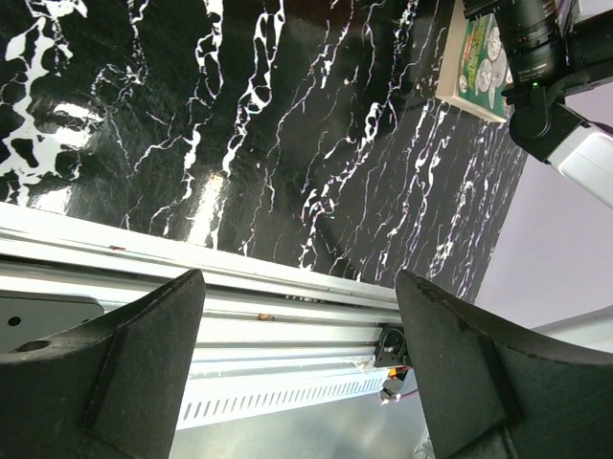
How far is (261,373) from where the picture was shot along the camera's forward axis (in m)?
0.40

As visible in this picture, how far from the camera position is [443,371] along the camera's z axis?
102mm

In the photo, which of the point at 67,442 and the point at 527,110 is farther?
the point at 527,110

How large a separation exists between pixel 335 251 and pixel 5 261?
0.30 meters

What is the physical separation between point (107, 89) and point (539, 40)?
424 millimetres

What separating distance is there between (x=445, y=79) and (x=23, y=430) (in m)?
0.54

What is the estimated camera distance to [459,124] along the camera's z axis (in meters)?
0.57

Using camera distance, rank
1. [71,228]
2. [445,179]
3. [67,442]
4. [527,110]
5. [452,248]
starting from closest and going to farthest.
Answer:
[67,442]
[71,228]
[527,110]
[445,179]
[452,248]

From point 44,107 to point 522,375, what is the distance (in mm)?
260

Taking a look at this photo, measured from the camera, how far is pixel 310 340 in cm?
44.7

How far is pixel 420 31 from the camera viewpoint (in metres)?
0.44

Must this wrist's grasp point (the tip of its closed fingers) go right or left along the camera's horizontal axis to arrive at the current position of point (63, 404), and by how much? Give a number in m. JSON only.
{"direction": "left", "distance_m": 0.039}

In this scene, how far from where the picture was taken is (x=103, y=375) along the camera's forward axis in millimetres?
74

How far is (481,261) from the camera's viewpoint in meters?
0.80

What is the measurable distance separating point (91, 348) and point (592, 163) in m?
0.48

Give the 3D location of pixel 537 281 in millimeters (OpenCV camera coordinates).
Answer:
(492, 104, 791)

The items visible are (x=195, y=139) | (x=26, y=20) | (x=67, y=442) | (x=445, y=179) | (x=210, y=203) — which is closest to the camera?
(x=67, y=442)

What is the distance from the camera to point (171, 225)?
0.941ft

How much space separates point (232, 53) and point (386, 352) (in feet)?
1.52

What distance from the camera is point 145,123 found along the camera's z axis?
0.25 meters

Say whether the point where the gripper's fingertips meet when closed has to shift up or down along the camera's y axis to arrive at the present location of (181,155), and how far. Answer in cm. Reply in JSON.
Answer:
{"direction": "up", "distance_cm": 7.7}

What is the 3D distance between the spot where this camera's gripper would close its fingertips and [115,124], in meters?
0.18

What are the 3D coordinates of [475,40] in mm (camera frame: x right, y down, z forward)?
(221, -254, 487)

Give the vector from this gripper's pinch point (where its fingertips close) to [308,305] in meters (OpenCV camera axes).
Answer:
(0.003, 0.065, 0.283)

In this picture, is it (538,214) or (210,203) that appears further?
(538,214)

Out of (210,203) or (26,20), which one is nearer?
(26,20)

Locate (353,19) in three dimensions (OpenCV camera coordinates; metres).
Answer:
(0.045, -0.208, 0.361)
